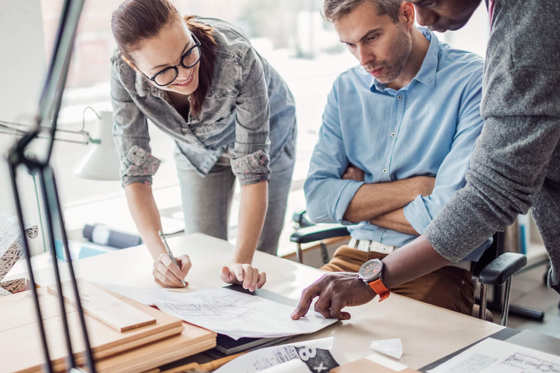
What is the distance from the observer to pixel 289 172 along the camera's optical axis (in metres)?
2.24

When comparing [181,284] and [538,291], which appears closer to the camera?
[181,284]

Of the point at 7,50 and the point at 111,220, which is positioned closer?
the point at 7,50

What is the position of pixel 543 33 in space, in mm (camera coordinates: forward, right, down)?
(1040, 401, -233)

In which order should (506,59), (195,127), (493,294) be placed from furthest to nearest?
(493,294) → (195,127) → (506,59)

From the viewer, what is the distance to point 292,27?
3538 millimetres

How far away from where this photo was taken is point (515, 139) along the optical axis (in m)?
1.09

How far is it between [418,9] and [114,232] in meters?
1.51

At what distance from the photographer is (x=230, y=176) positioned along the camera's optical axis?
221cm

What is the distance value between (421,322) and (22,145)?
1.01 m

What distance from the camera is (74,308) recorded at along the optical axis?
1.20m

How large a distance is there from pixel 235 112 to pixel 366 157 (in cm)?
39

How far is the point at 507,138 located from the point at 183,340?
63 centimetres

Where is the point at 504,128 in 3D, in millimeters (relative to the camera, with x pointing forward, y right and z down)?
(1097, 361, -93)

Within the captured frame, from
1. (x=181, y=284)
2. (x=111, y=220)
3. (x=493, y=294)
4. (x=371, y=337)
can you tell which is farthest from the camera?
(x=493, y=294)

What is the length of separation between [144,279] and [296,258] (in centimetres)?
138

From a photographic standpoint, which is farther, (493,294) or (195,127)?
(493,294)

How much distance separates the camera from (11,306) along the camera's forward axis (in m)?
1.28

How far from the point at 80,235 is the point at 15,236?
4.34 ft

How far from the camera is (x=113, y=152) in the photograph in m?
2.08

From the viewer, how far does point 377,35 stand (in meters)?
1.68

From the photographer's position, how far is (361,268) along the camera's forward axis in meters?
1.35

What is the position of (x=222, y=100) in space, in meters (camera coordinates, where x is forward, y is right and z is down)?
(1.82, -0.16, -0.24)
